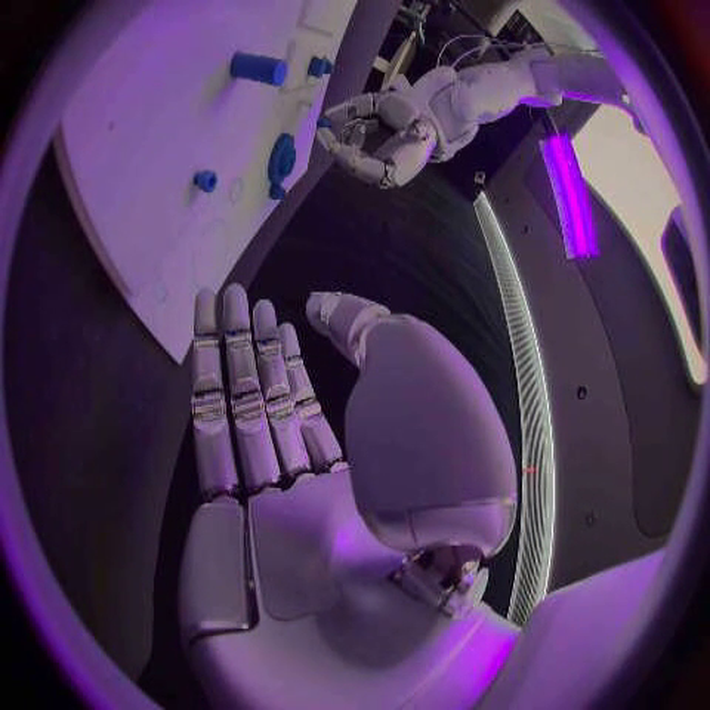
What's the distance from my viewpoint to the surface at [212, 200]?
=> The camera's distance to the surface at [212, 200] comes out to 137 millimeters.
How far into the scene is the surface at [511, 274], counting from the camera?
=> The distance between the lens and the surface at [511, 274] is 1743 millimeters.
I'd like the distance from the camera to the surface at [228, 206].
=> Relative to the camera, the surface at [228, 206] sits at a depth of 168 millimeters.
